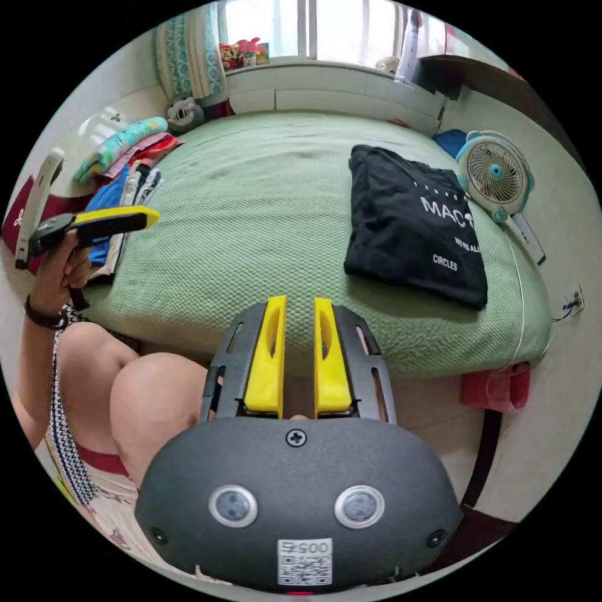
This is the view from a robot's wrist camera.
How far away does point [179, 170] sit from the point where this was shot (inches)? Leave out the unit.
17.5
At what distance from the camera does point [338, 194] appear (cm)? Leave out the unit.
33.4
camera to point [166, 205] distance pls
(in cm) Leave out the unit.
35.0
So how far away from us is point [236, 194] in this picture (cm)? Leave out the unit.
34.6
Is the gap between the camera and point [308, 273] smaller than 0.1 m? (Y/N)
N
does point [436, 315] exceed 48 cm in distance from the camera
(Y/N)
N
